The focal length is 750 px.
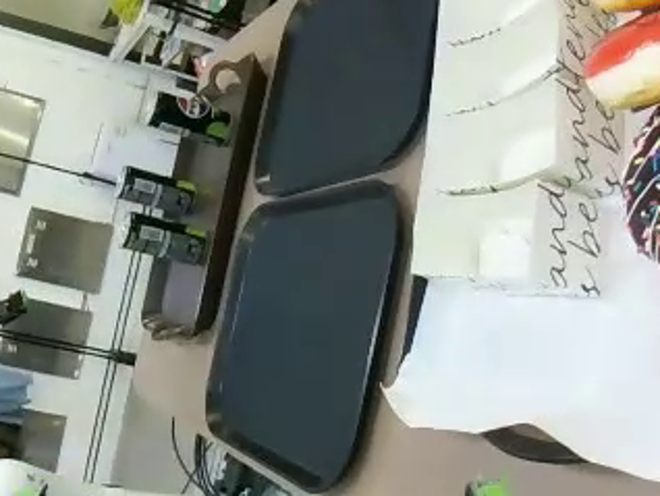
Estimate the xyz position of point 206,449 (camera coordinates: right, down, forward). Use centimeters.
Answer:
(-18.7, 31.0, 111.6)

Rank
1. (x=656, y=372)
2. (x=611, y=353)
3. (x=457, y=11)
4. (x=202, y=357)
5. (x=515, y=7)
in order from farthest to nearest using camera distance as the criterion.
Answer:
1. (x=202, y=357)
2. (x=457, y=11)
3. (x=515, y=7)
4. (x=611, y=353)
5. (x=656, y=372)

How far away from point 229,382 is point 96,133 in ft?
11.715

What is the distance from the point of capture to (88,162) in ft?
13.378

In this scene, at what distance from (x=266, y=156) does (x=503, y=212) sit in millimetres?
522

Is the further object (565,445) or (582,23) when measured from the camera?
(582,23)

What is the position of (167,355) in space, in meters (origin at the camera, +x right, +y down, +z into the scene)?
(-0.237, 0.157, 1.073)

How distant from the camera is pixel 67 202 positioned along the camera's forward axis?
13.304 ft

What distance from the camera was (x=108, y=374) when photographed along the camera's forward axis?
4192 mm

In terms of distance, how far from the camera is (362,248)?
0.648m

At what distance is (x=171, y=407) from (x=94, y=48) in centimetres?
357.2

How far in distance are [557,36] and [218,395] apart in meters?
0.593

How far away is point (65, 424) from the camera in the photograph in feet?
13.424

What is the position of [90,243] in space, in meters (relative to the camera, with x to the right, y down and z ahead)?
(-1.357, -0.032, 4.122)

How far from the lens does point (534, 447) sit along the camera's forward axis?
1.296 ft

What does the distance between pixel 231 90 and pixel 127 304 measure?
3.339 m

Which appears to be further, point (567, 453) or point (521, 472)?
point (521, 472)

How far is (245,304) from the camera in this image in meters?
0.844

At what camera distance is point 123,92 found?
416.1 centimetres

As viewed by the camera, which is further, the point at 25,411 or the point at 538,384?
the point at 25,411

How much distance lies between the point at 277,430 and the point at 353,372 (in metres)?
0.144

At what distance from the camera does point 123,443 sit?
414.1 centimetres

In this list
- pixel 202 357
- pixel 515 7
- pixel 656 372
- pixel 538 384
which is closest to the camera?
pixel 656 372
